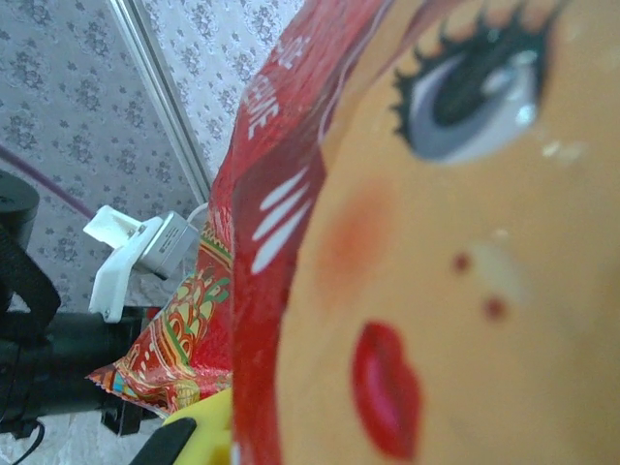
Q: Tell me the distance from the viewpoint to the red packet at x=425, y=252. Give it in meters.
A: Approximately 0.055 meters.
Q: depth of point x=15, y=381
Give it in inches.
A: Its depth is about 7.2 inches.
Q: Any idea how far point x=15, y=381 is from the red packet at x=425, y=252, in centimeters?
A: Looks like 21.7 centimeters.
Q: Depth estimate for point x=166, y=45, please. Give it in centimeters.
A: About 63.6 centimeters from the camera.
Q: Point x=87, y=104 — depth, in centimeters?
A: It's 60.6 centimeters away.
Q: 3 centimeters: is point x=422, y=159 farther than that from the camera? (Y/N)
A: Y.
